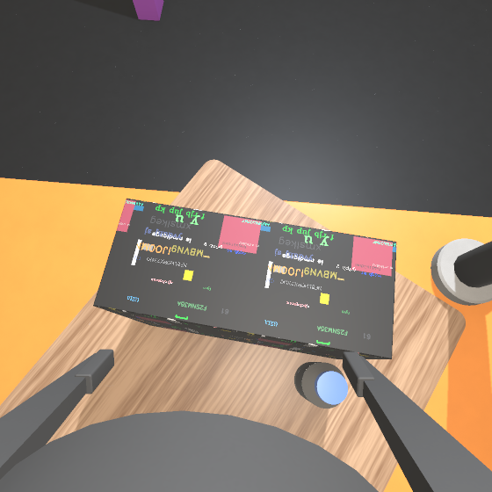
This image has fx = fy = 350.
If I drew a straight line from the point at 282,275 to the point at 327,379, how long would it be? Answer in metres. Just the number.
0.123
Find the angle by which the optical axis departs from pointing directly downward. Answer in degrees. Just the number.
18
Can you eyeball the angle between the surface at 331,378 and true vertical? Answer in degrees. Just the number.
90
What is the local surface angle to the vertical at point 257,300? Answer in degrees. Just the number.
90
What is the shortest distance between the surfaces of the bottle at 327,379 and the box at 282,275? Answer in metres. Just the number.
0.008
